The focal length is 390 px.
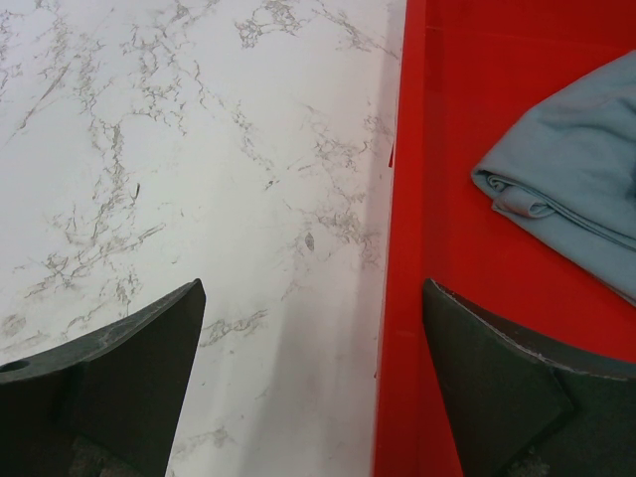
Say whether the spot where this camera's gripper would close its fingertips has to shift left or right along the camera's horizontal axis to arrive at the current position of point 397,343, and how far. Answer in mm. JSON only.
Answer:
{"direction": "right", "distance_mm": 30}

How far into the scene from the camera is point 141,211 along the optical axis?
259 mm

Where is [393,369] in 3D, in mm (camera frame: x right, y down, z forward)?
(26, 43, 130)

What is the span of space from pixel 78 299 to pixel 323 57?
28.3 centimetres

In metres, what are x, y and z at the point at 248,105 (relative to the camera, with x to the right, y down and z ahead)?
(-0.055, -0.110, 0.319)

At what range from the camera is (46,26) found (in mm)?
376

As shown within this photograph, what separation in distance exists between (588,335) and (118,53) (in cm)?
42.9

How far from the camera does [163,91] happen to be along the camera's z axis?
0.326 m

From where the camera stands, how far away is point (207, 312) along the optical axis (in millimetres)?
222

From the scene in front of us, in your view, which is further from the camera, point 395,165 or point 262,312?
point 262,312

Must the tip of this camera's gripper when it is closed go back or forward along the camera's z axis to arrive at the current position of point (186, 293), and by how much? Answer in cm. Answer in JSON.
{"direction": "back", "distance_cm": 1.8}

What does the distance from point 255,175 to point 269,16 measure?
216 mm

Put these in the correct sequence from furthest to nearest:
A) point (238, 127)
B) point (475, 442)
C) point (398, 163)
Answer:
point (238, 127), point (398, 163), point (475, 442)

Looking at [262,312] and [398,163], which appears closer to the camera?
[398,163]

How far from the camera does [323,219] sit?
0.851ft

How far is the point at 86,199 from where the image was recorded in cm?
26.3

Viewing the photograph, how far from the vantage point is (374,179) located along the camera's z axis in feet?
0.916

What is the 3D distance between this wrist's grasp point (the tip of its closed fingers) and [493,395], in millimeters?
74

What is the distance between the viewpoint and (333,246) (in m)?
0.248

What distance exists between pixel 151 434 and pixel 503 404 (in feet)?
0.290

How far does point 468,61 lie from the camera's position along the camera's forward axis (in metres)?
0.353

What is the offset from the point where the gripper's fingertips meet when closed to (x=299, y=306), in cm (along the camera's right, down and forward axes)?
(-0.8, 1.8, 7.7)

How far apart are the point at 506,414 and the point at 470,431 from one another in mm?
24

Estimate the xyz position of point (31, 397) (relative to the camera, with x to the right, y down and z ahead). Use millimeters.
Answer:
(-45, 25, 60)

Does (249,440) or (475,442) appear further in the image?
(249,440)

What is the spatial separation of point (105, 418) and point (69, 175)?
0.249 m

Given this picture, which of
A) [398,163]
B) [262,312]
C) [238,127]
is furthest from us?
[238,127]
